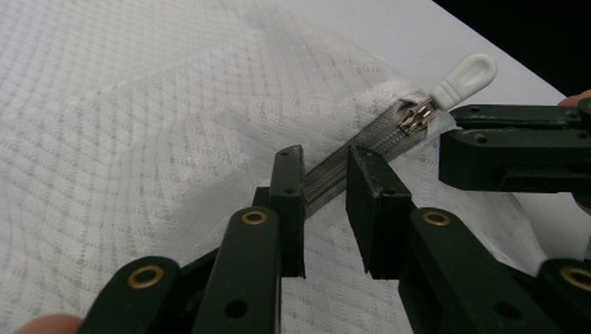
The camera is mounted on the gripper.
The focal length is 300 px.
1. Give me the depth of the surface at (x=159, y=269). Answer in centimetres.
6.0
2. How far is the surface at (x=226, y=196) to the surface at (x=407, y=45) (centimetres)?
21.3
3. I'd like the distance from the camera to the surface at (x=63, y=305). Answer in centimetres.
10.9
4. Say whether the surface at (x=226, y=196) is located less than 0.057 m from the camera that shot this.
No
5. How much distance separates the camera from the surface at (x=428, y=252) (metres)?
0.062
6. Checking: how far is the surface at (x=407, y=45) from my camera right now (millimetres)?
260
